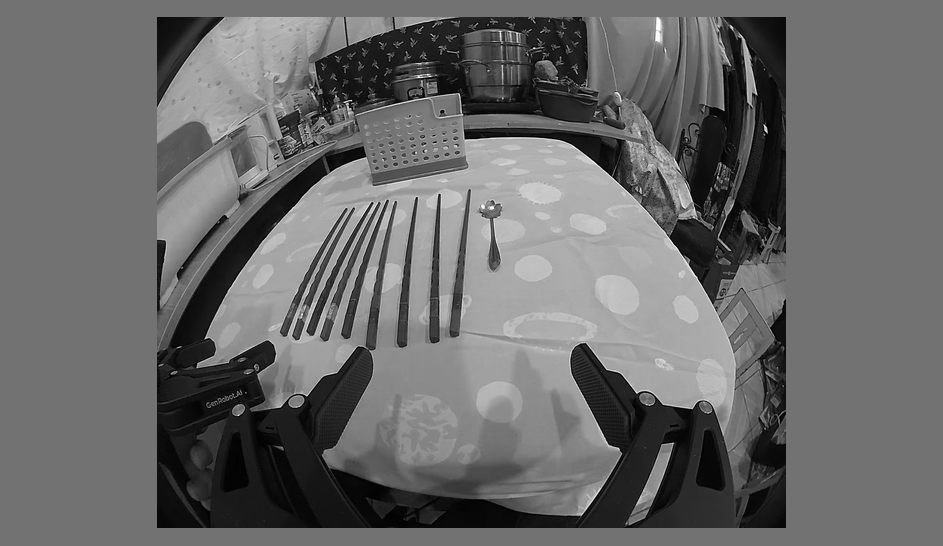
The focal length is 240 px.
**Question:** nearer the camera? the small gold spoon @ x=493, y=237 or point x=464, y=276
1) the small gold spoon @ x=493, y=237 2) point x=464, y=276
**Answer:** 2) point x=464, y=276

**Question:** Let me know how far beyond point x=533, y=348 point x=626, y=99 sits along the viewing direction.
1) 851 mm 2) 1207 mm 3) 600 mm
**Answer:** 3) 600 mm

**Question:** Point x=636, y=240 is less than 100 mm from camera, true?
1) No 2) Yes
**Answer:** 1) No

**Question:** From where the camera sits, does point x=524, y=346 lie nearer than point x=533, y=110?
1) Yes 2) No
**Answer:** 1) Yes

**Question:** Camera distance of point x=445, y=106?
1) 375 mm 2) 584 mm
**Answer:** 1) 375 mm

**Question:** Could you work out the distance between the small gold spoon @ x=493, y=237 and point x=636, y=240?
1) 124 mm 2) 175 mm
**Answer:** 2) 175 mm

